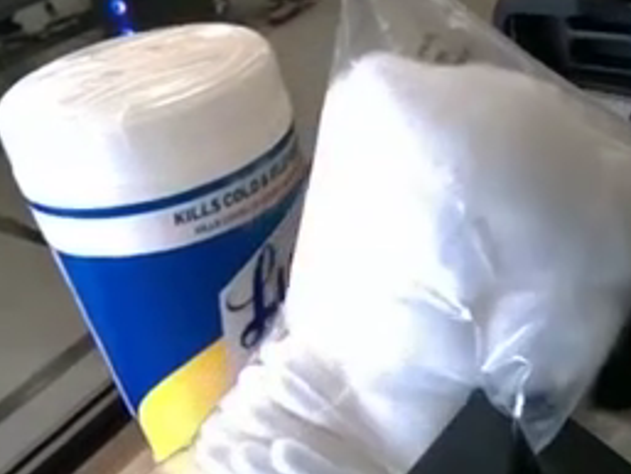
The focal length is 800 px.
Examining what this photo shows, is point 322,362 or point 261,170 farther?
point 261,170

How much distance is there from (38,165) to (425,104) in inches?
8.03

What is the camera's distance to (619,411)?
116mm

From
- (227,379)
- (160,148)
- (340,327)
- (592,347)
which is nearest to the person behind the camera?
(592,347)

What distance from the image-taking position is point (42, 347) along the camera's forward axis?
6.862ft

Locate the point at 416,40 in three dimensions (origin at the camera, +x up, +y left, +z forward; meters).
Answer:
(0.033, -0.017, 0.135)

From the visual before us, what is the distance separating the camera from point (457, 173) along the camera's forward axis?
11.1 centimetres

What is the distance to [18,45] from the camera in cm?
358.4

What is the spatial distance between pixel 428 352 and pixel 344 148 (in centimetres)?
3.5

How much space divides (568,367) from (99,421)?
0.399m

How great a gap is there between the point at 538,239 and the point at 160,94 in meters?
0.199

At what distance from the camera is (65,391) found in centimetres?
190.4

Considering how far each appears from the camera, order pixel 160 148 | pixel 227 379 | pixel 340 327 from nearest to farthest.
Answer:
pixel 340 327, pixel 160 148, pixel 227 379

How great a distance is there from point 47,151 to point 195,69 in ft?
0.188

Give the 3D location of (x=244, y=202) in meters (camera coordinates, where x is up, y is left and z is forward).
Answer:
(0.012, 0.024, 0.294)

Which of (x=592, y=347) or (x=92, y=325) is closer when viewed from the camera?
(x=592, y=347)

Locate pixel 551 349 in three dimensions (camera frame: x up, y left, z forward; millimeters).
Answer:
(-15, -32, 103)

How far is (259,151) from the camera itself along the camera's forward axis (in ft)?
0.965

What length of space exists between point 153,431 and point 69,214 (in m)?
0.111

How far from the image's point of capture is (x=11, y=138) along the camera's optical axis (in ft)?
0.987

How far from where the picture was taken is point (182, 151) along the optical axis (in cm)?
28.0

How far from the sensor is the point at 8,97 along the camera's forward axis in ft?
1.029

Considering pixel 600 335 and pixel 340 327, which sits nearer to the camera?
pixel 600 335
